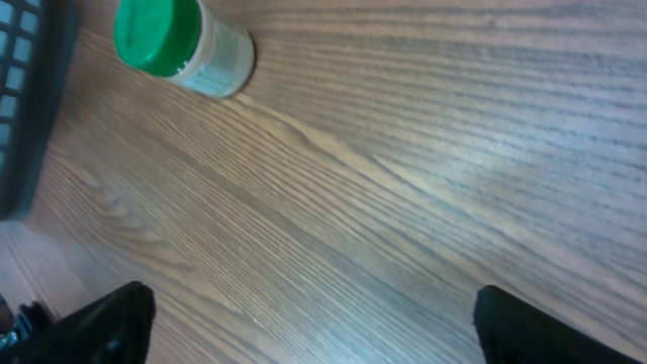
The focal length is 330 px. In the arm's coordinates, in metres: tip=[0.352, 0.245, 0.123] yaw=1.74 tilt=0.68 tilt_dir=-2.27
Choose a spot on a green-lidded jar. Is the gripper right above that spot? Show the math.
Green-lidded jar: pixel (176, 41)
Where the gripper would land: (413, 249)
Offset right in the image ≈ -0.137 m
Offset up in the image ≈ 0.134 m
Image right, in the arm's axes = (cos(yaw), sin(yaw)) = (cos(1.74), sin(1.74)) = (-0.168, 0.986)
Image up, in the arm's axes = (-sin(yaw), cos(yaw)) = (-0.986, -0.168)
Move = offset right × image right + offset up × image up = -0.137 × (-0.168, 0.986) + 0.134 × (-0.986, -0.168) = (-0.109, -0.158) m
New position = tip + move = (0.352, 0.245) + (-0.109, -0.158) = (0.243, 0.087) m
Length of the move = √((-0.109)² + (-0.158)²) = 0.192 m
Lined up (within 0.02 m)? 0.192 ≥ 0.02, so no
